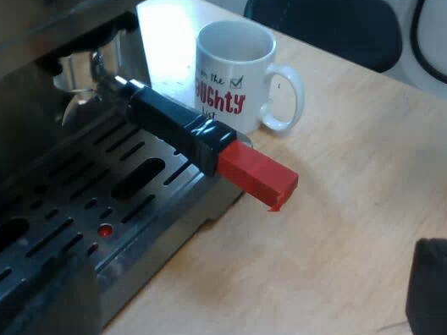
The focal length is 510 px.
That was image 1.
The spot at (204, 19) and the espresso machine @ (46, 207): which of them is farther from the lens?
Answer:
spot at (204, 19)
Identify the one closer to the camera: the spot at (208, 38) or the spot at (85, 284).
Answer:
spot at (85, 284)
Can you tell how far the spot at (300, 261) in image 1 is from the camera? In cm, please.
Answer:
44.2
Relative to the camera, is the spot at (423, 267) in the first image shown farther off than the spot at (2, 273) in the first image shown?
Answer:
no
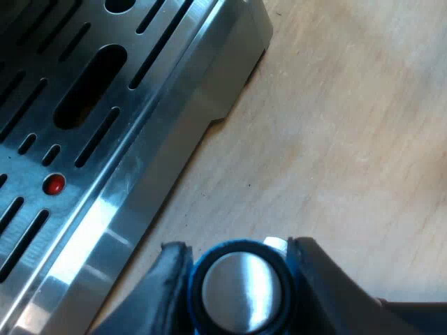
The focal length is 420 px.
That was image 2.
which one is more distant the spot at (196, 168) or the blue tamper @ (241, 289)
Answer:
spot at (196, 168)
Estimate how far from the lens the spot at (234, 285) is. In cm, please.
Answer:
9.7
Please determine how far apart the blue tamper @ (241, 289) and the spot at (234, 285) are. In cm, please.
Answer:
0.2
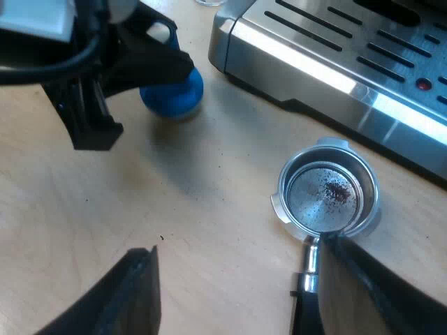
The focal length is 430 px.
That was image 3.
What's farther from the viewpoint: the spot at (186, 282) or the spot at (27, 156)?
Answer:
spot at (27, 156)
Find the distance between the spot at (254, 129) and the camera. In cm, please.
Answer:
34.9
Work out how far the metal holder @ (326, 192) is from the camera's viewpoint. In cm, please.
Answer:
27.4
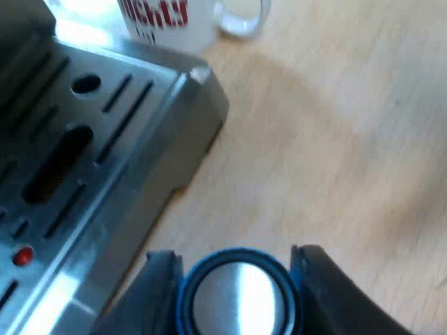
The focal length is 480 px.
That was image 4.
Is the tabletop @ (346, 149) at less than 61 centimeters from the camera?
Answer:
yes
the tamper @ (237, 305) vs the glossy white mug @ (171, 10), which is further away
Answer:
glossy white mug
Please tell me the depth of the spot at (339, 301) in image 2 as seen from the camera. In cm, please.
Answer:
8.2
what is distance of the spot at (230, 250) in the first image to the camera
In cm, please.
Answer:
44.7
